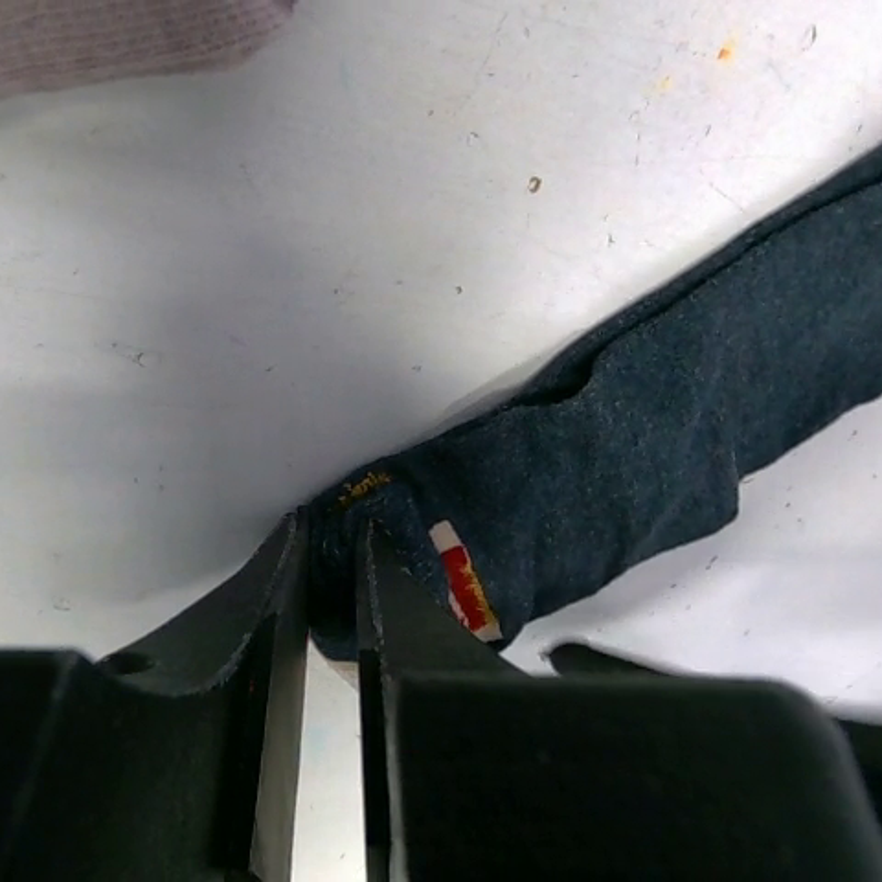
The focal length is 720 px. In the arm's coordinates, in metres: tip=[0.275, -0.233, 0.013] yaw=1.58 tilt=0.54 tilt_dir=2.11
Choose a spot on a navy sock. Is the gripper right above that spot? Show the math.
Navy sock: at (614, 460)
Spot straight below the gripper: (336, 531)
Offset right in the image ≈ 0.068 m
Offset up in the image ≈ 0.001 m
Image right, in the arm's axes = (cos(yaw), sin(yaw)) = (cos(1.58), sin(1.58)) = (-0.009, 1.000)
Image up, in the arm's axes = (-sin(yaw), cos(yaw)) = (-1.000, -0.009)
Move = offset right · image right + offset up · image up = 0.068 · (-0.009, 1.000) + 0.001 · (-1.000, -0.009) = (-0.002, 0.068) m
Goal = tip + move = (0.275, -0.233) + (-0.002, 0.068) = (0.273, -0.165) m
Length of the move = √((-0.002)² + 0.068²) = 0.068 m
Lined up (within 0.02 m)? 0.068 ≥ 0.02, so no
